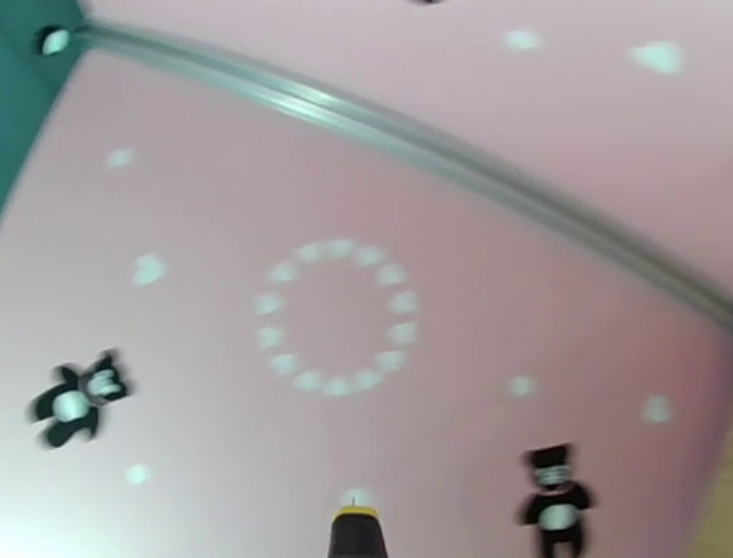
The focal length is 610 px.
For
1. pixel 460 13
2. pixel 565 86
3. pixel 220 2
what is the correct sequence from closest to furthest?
1. pixel 460 13
2. pixel 565 86
3. pixel 220 2

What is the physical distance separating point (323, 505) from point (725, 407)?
1.694 feet

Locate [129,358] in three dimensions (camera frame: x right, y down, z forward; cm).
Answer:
(-26.3, 8.4, 62.6)

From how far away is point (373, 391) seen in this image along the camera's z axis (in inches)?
24.93

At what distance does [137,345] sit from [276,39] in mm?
368

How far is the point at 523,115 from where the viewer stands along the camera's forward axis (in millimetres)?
552

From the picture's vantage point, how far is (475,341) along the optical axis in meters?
0.651

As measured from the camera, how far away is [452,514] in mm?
615

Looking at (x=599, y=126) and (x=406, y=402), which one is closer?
(x=599, y=126)

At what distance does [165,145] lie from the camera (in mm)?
674

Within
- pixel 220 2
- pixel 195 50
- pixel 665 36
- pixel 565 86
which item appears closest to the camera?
pixel 665 36

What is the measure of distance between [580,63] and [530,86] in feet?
0.230

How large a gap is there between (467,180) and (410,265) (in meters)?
0.118

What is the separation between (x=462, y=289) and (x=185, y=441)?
1.134ft

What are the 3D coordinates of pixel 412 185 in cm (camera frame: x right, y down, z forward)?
(5.2, -10.7, 67.7)

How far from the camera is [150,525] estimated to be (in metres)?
0.592

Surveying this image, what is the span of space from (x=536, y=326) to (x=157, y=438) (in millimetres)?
439

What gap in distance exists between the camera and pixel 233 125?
682mm

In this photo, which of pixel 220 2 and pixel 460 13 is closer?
pixel 460 13

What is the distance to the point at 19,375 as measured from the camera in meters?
0.615

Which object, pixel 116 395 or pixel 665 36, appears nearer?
pixel 665 36

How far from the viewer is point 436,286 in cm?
65.8

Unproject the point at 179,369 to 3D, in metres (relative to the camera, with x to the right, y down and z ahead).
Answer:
(-0.204, 0.096, 0.627)
